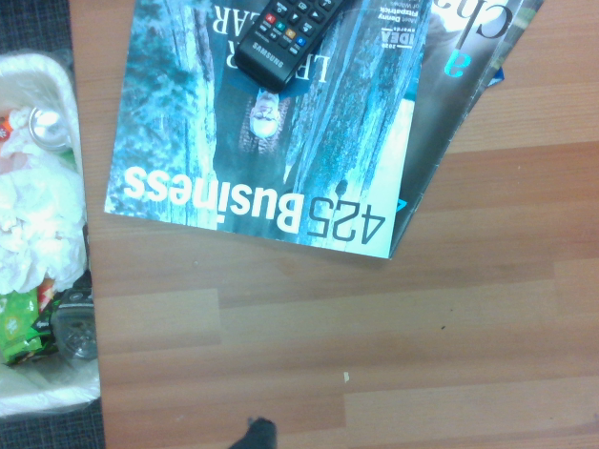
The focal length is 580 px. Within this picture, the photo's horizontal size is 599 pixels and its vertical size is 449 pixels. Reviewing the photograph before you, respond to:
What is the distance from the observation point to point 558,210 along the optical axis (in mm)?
414

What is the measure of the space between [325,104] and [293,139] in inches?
1.36

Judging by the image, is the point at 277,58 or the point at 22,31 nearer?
the point at 277,58

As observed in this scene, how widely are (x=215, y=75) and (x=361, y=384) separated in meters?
0.247

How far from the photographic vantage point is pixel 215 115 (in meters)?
0.417

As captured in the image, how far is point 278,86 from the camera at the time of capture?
40.7 cm

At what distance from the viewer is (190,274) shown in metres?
0.421

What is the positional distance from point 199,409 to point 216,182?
16.4 centimetres

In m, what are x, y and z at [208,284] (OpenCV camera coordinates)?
(-0.066, 0.044, 0.421)

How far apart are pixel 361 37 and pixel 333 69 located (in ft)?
0.098

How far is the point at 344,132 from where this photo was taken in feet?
1.363

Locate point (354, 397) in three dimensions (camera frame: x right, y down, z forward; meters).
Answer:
(0.039, 0.124, 0.418)

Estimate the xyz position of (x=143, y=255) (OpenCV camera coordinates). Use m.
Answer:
(-0.113, 0.022, 0.422)

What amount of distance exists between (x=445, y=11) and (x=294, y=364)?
27.6 cm

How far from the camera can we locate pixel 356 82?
416 millimetres

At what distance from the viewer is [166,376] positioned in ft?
1.380

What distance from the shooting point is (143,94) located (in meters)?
0.418

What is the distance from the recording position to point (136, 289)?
422mm

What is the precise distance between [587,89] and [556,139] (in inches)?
1.64
